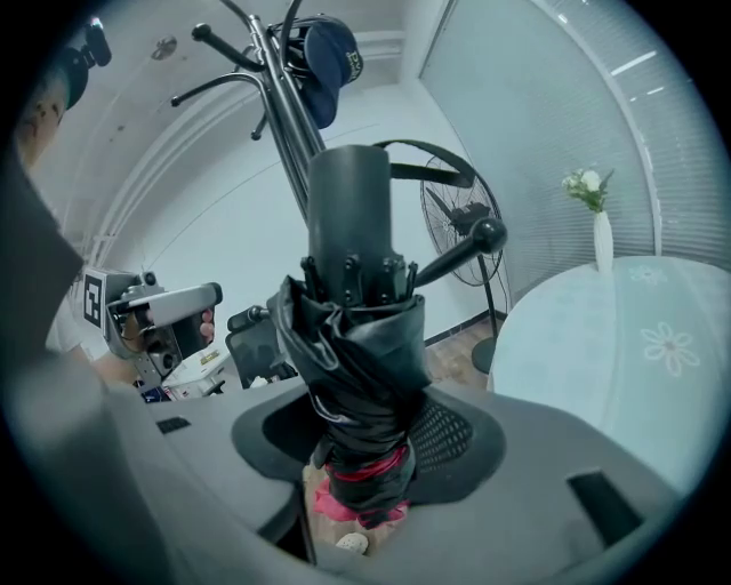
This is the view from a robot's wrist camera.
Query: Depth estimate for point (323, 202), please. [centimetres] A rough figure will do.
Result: It's 6 centimetres away.
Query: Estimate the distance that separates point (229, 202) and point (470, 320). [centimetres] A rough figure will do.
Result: It comes to 277 centimetres.
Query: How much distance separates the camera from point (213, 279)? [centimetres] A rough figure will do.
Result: Around 145 centimetres.
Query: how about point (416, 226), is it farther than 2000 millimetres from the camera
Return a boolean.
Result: False
